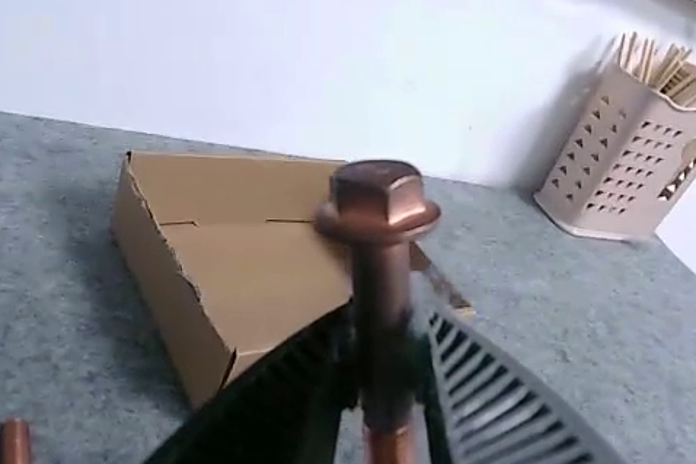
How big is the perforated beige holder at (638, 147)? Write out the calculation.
Actual span ≈ 15.9 cm
Edges: (592, 236), (669, 99)
Span in pixels = √((669 - 592)² + (236 - 99)²) = 157 px
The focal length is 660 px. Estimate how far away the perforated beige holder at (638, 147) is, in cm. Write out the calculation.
Depth = focal length · actual span / span in pixels = 660 · 15.9 / 157 = 66.8 cm
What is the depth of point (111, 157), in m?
0.433
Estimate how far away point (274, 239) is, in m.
0.436
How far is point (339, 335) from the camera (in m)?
0.121
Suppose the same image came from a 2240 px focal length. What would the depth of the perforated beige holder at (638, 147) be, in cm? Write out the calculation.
Depth = focal length · actual span / span in pixels = 2240 · 15.9 / 157 = 226.9 cm
